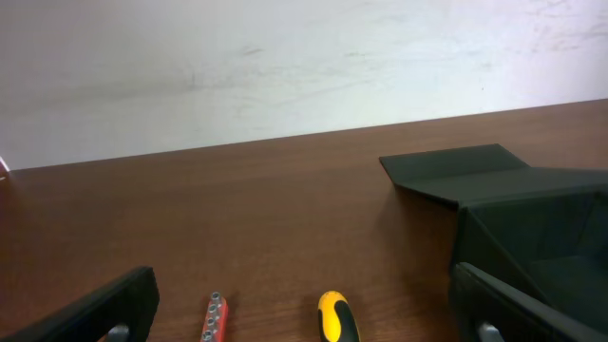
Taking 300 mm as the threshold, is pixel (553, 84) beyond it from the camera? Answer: Yes
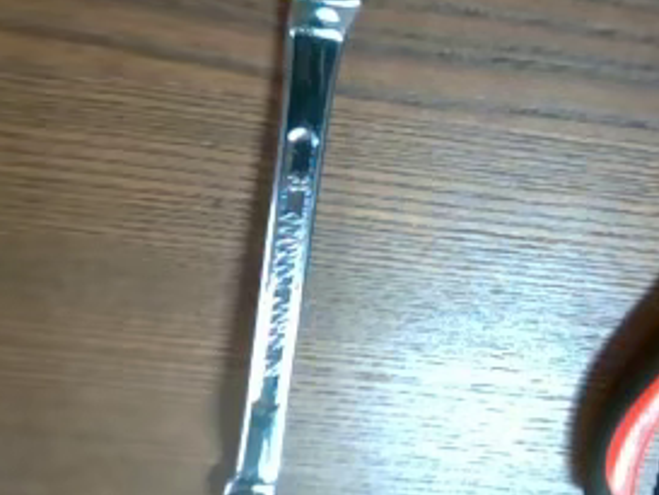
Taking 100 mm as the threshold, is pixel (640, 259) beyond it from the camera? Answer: Yes
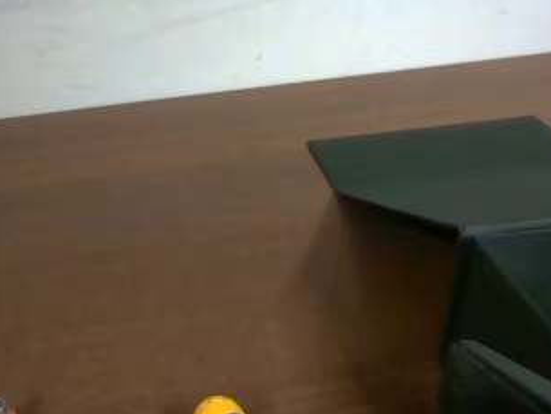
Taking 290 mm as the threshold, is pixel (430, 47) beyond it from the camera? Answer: Yes
